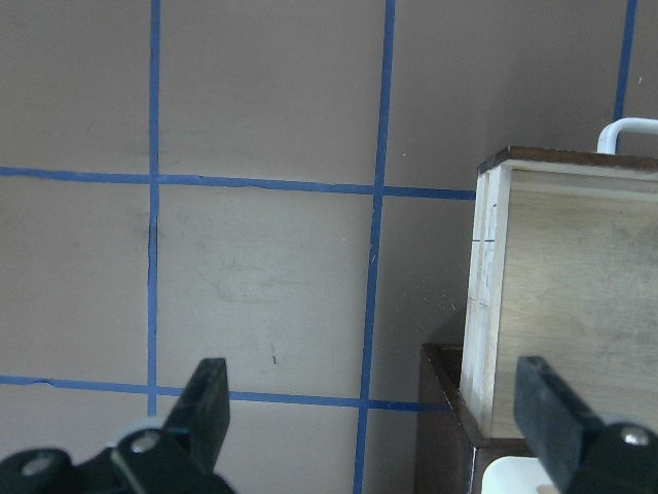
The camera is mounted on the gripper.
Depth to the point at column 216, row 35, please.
Roughly 0.492 meters from the viewpoint.
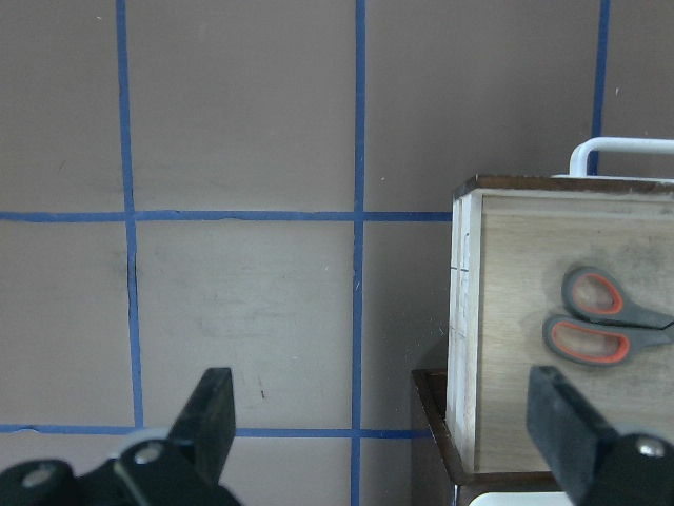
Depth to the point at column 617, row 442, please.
Roughly 0.102 meters from the viewpoint.
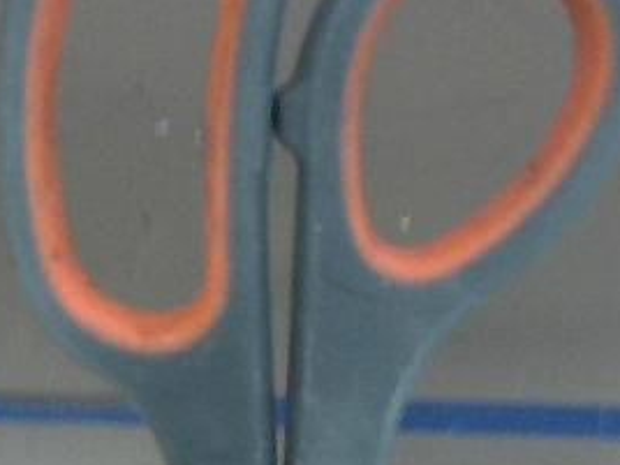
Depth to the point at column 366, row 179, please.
Roughly 0.294 meters from the viewpoint.
